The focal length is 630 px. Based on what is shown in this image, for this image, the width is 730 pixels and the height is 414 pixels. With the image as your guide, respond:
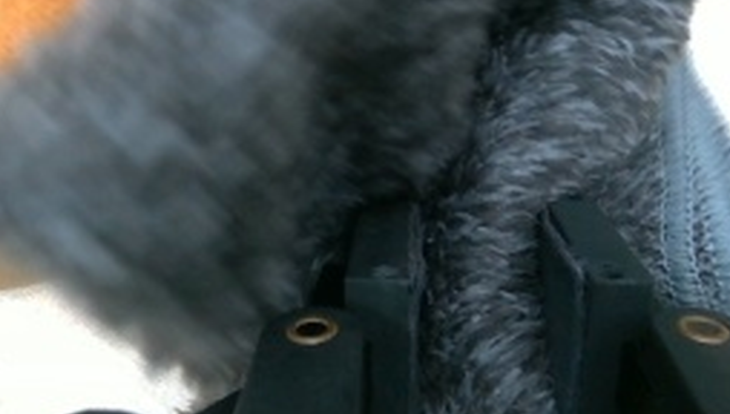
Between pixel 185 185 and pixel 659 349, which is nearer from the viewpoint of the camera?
pixel 659 349

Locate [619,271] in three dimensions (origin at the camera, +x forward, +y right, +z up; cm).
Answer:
(7.1, 3.0, -0.8)

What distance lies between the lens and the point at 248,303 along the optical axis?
0.283ft

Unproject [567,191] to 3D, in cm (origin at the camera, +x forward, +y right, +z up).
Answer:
(8.7, 2.9, 0.2)

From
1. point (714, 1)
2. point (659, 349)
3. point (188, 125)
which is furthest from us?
point (714, 1)

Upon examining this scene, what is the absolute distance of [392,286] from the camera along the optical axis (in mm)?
72

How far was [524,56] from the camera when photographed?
0.09 m

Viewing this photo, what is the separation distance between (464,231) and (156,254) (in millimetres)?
41

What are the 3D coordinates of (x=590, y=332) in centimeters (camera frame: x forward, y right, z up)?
(7.0, 2.6, -1.4)

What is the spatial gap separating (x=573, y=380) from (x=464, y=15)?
0.166ft

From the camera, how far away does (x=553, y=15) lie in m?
0.09

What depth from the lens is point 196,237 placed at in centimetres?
8.5

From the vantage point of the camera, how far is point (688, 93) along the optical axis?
0.09m

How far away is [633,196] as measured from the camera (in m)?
0.09

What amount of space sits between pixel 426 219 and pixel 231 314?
3.0 centimetres

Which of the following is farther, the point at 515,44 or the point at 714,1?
the point at 714,1

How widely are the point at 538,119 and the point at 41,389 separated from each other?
0.360 feet

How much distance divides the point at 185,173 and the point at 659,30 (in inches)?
2.74

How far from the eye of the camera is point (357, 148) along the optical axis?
0.09 meters

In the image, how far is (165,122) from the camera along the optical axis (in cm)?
8.5

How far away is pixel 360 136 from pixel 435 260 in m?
0.02

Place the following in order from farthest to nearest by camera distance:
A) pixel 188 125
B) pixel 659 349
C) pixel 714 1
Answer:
pixel 714 1
pixel 188 125
pixel 659 349

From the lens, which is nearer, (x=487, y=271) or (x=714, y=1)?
(x=487, y=271)
